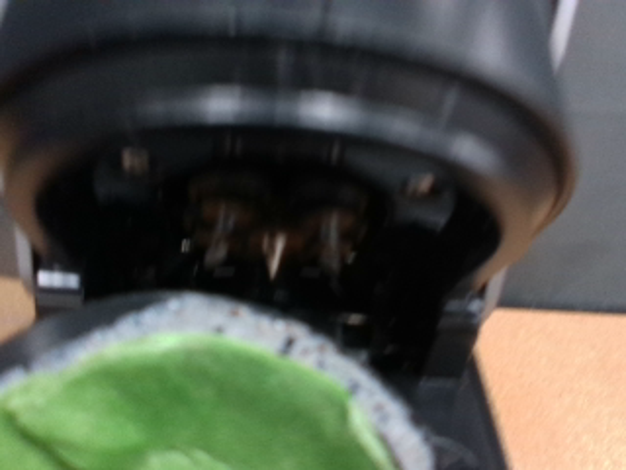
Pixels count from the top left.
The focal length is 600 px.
**Question:** Distance of the spot at x=345, y=140 from the lens?
**Answer:** 7.7 cm

**Question:** Estimate the true distance between the spot at x=49, y=194 and the spot at x=345, y=140.
**Answer:** 5.4 cm

**Question:** Relative to the spot at x=255, y=79, how far back does the spot at x=227, y=239 sit?
**Answer:** 3.9 cm

